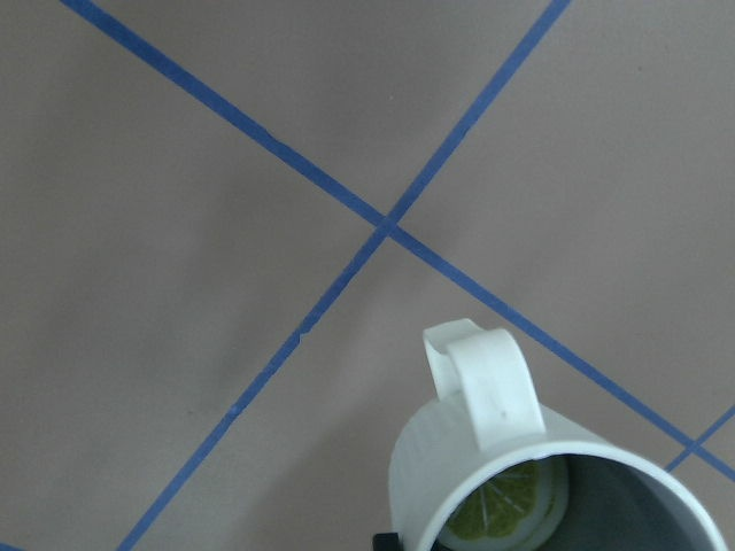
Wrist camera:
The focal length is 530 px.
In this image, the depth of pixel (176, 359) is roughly 38.2 cm.
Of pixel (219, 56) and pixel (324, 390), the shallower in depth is pixel (219, 56).
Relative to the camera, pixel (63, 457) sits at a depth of 39.9 cm.
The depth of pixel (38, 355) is 36.3 cm.
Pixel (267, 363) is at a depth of 39.7 cm.
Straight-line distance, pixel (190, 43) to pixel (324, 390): 25.7 cm.
